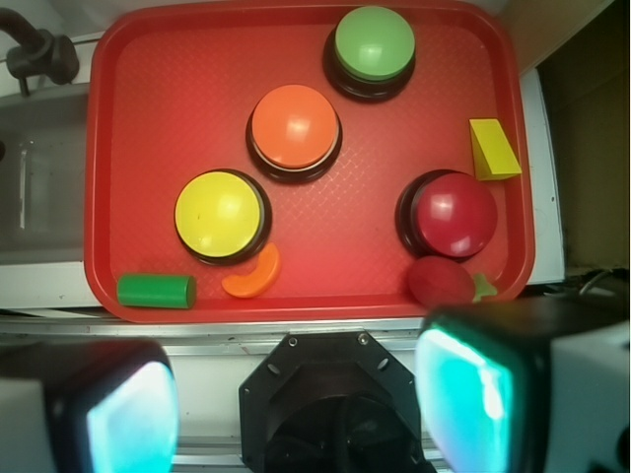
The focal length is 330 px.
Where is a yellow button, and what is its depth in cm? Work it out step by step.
Location: (219, 214)
Endpoints: (175, 214), (261, 214)
Size in pixels = 261 - 175 = 86 px
True size ≈ 6.7 cm
Distance from the camera = focal length · true size / size in pixels = 330 · 6.7 / 86 = 25.7 cm
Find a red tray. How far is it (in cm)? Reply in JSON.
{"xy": [414, 108], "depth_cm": 30.1}
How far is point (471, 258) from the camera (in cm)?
28.8
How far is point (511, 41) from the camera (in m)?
0.298
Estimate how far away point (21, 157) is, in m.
0.297
